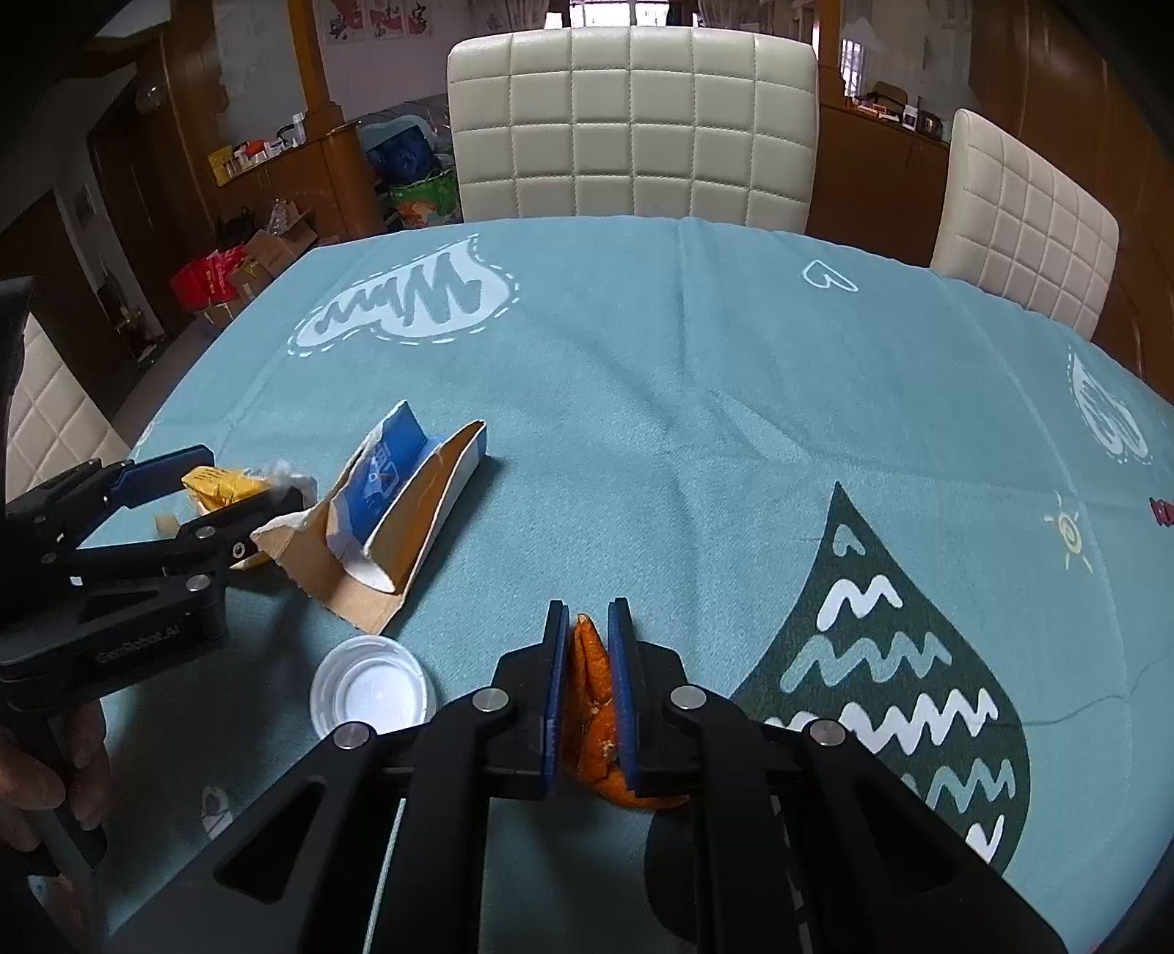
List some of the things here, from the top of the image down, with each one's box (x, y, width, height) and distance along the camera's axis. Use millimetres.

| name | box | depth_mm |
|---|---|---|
| wooden cabinet | [216, 125, 169, 116] | 1381 |
| green bag | [389, 168, 69, 61] | 1923 |
| brown cardboard box | [246, 203, 72, 74] | 1467 |
| brown cardboard box | [227, 258, 46, 44] | 1504 |
| brown cardboard box | [197, 298, 50, 32] | 1607 |
| torn cardboard box piece | [252, 402, 234, 232] | 140 |
| white plastic bottle cap | [310, 636, 126, 102] | 119 |

